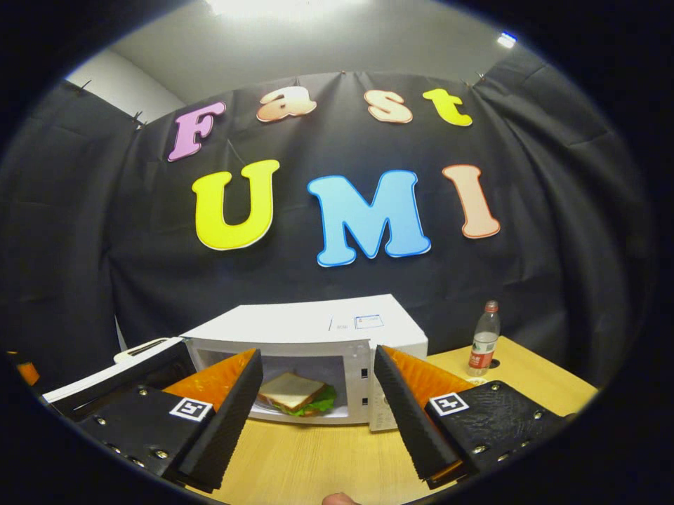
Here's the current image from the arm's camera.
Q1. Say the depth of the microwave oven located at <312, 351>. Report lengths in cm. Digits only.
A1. 27.6

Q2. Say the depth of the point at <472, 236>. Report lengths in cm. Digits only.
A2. 63.8

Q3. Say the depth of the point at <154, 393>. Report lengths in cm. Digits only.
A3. 5.3

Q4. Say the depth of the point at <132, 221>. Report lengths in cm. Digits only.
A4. 62.3

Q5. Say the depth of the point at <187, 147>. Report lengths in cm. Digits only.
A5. 66.6

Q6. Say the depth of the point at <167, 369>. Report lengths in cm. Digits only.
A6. 22.2

